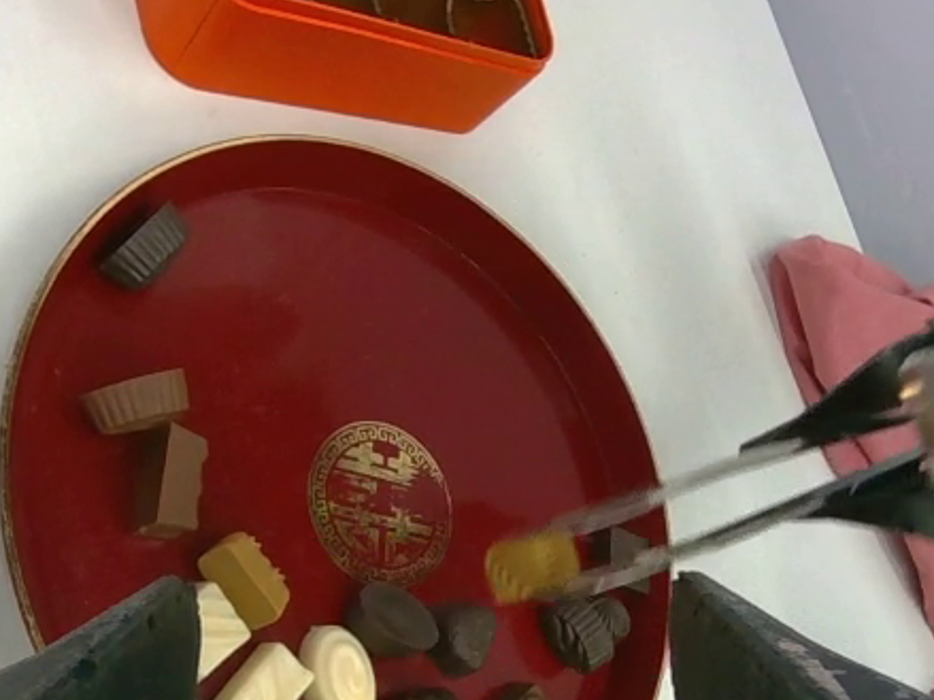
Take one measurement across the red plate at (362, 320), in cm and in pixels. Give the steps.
Actual size ≈ 17.9 cm
Opposite edges: (240, 142), (352, 595)
Size in pixels = sqrt((352 - 240)^2 + (595 - 142)^2) = 467 px
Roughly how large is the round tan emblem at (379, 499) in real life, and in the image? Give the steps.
Actual size ≈ 6.6 cm
Opposite edges: (379, 422), (379, 579)
Size in pixels = 579 - 422 = 157 px
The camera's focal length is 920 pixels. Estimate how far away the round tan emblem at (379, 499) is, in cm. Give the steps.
Distance = focal length * actual size / size in pixels = 920 * 6.6 / 157 = 38.7 cm
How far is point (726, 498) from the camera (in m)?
0.530
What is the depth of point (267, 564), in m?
0.315
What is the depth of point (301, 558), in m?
0.343
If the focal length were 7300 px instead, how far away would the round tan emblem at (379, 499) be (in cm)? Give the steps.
Distance = focal length * actual size / size in pixels = 7300 * 6.6 / 157 = 306.9 cm
